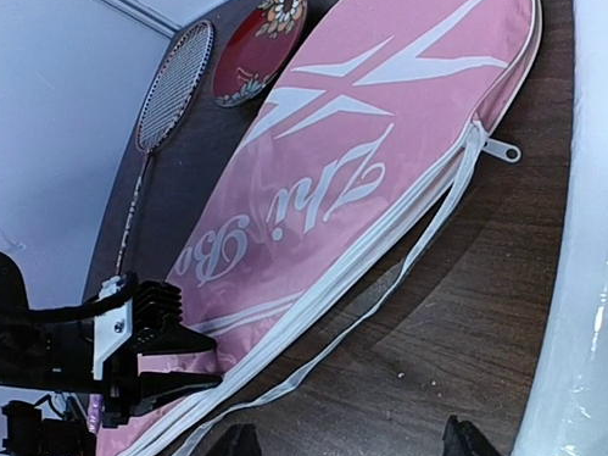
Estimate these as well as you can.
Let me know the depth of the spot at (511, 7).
20.8 centimetres.
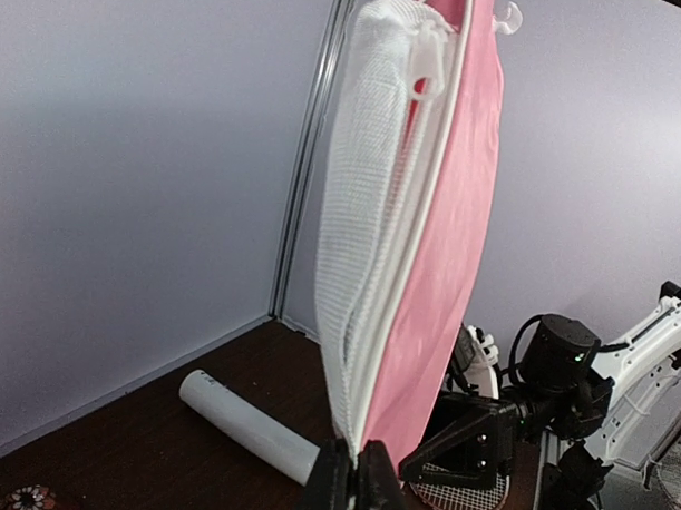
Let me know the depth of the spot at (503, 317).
71.3 centimetres.
